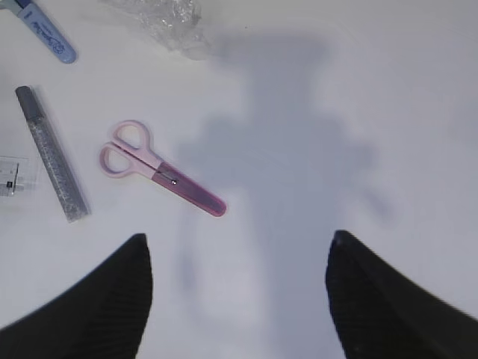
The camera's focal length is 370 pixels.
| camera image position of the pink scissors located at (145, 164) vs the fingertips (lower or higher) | higher |
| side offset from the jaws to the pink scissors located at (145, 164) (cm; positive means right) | -7.7 |
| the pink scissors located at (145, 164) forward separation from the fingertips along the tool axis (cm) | 19.5 |
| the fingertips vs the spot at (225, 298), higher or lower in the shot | higher |
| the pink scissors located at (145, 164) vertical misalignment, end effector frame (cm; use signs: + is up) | -5.8 |
